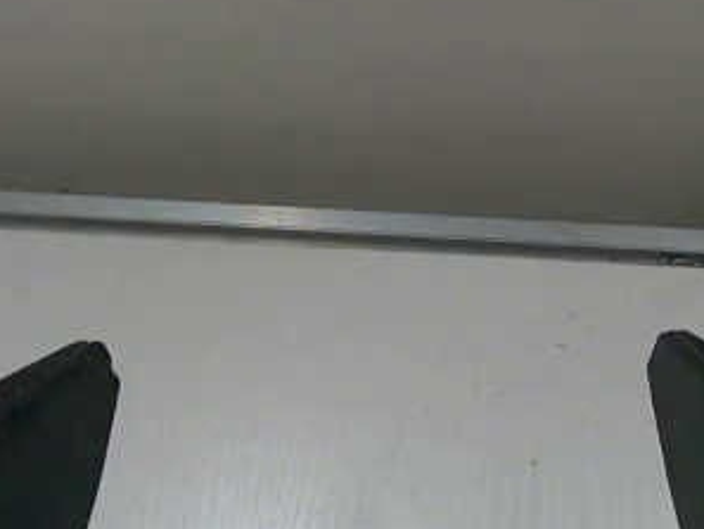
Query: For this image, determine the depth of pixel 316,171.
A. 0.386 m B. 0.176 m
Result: A
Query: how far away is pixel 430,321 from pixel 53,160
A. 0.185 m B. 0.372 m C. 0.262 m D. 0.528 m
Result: A
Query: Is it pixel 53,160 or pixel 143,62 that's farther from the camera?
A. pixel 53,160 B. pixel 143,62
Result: A
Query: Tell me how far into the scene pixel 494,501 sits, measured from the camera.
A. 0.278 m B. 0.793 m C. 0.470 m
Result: A
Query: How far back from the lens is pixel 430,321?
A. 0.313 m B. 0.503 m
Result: A
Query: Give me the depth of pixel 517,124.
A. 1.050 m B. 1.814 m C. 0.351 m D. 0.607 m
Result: C
